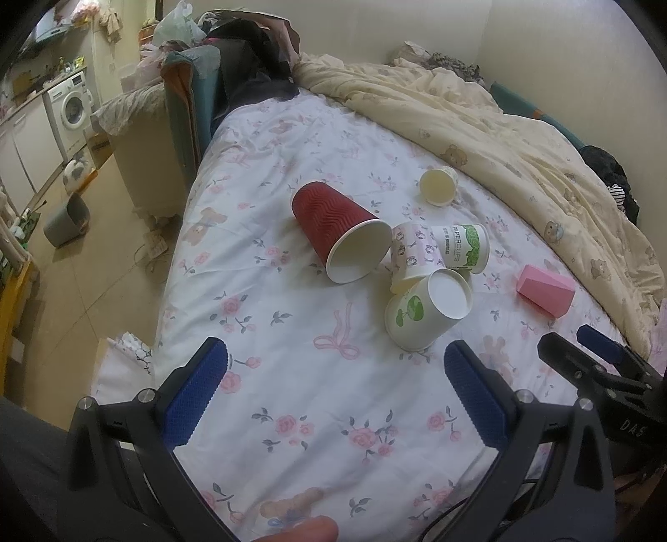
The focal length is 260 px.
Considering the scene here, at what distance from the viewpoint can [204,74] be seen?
342 millimetres

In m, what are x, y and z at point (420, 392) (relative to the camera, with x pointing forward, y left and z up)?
(0.236, -0.090, -0.131)

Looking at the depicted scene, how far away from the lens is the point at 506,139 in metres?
0.662

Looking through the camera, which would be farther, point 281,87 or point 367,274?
point 281,87

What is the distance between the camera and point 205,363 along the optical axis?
88 millimetres

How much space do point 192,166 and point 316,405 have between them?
515mm

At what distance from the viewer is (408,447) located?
7.68 inches

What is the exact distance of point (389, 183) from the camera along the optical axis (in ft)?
1.506

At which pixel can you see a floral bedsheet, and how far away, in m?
[292,417], 0.197 m

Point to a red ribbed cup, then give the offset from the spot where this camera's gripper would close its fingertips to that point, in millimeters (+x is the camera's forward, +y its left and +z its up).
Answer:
(338, 234), offset (126, -3, 68)

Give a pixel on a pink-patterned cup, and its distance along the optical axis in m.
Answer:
[411,259], 0.264 m

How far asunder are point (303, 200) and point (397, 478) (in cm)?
32.5

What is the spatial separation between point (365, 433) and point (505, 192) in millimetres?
545

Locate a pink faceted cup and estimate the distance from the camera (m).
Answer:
(544, 290), 0.304 m

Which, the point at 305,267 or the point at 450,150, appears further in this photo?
the point at 450,150

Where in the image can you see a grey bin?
(67, 221)

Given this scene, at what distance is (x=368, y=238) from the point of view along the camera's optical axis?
280 mm

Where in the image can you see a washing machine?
(71, 109)

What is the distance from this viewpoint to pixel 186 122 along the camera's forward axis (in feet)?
1.263

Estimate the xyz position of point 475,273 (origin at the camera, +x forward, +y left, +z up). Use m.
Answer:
(0.316, -0.193, -0.008)

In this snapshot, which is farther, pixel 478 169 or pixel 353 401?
pixel 478 169

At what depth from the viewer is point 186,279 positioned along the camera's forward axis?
0.249 metres

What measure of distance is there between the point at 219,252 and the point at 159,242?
812mm
